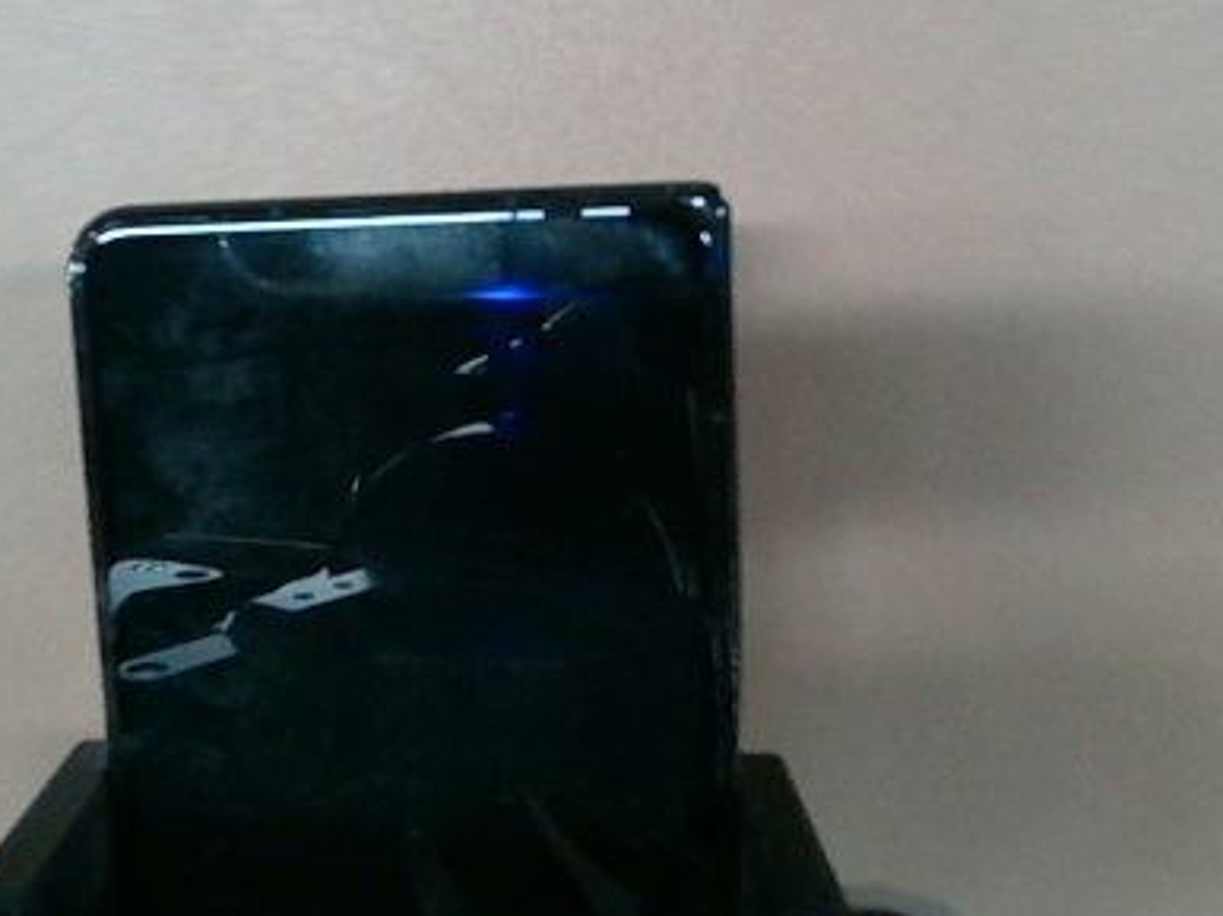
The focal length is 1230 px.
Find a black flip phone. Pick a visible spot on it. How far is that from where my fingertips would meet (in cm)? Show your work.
Where the fingertips would meet: pixel (440, 800), depth ≈ 16.4 cm
Black flip phone: pixel (410, 435), depth ≈ 14.0 cm
Ahead = object depth − fingertip depth = 14.0 − 16.4 = -2.4 cm
Right of the fingertips ≈ -0.2 cm
Down from the fingertips ≈ -5.0 cm
Distance = √(ahead² + right² + down²) = √((-2.4)² + (-0.2)² + (-5.0)²) = 5.5 cm
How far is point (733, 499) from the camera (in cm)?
14.0
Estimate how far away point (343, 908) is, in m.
0.147
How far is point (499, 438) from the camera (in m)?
0.139
